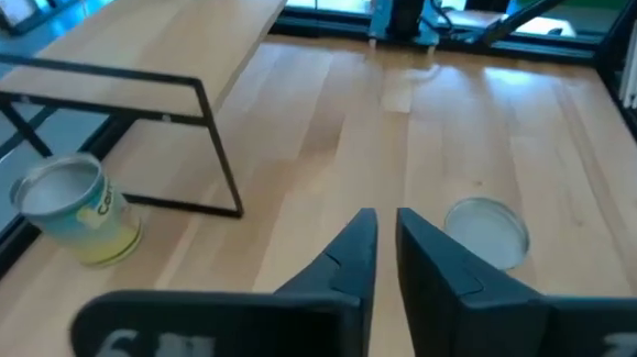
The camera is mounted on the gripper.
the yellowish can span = 11.2 centimeters
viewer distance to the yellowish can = 29.1 centimeters
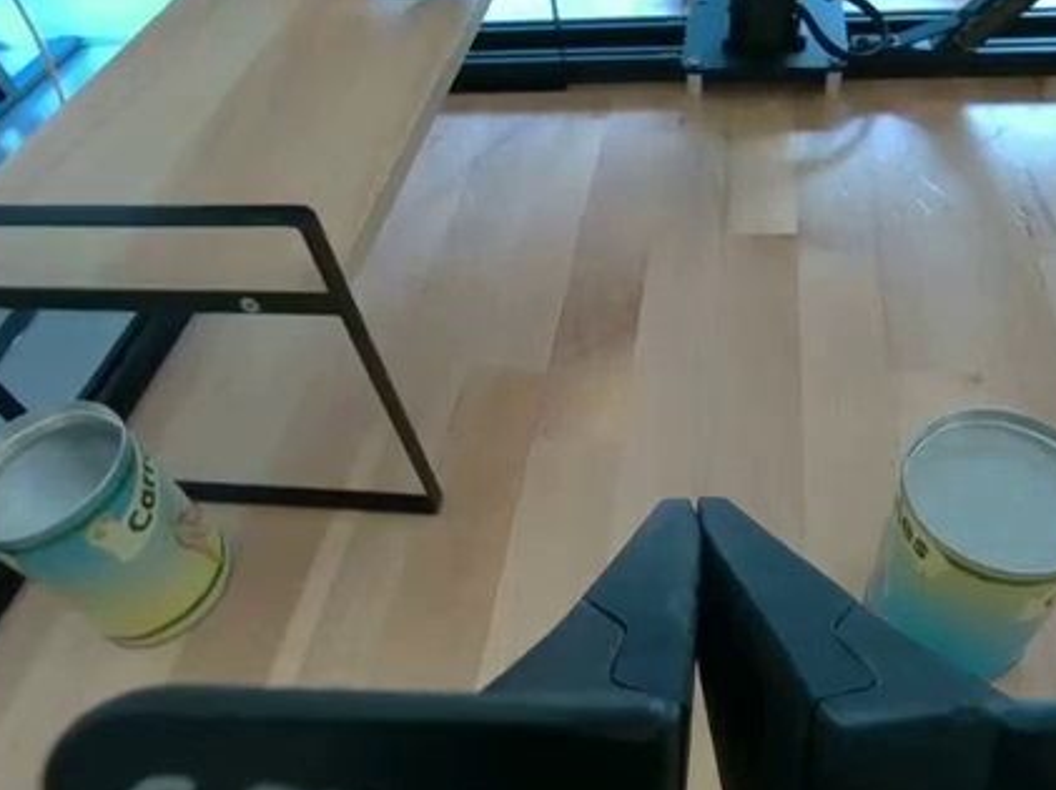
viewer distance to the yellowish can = 30.7 centimeters
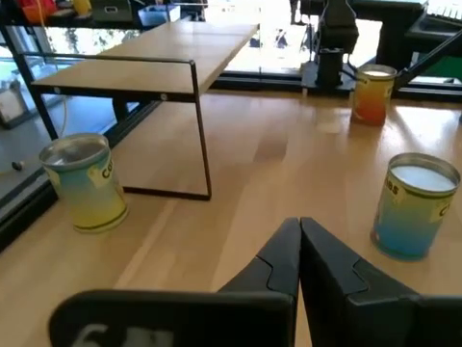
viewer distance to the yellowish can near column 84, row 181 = 32.6 centimeters
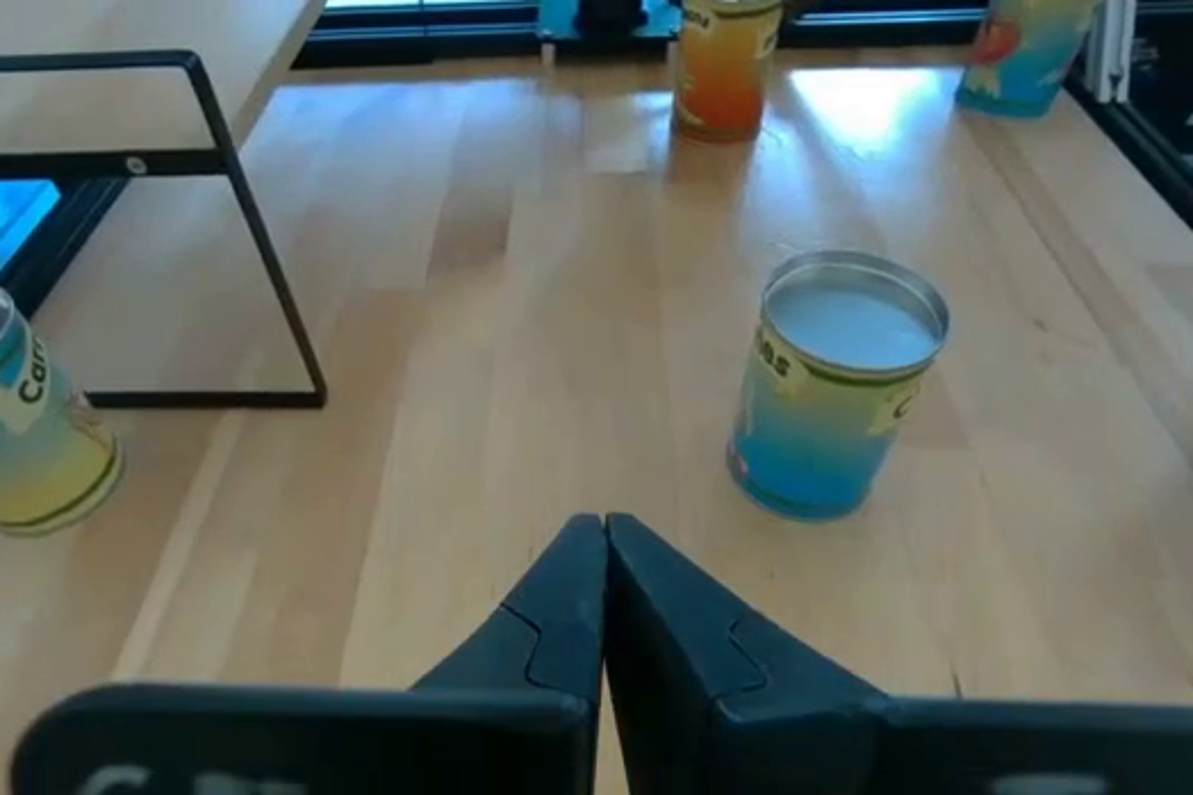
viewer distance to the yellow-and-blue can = 26.3 centimeters
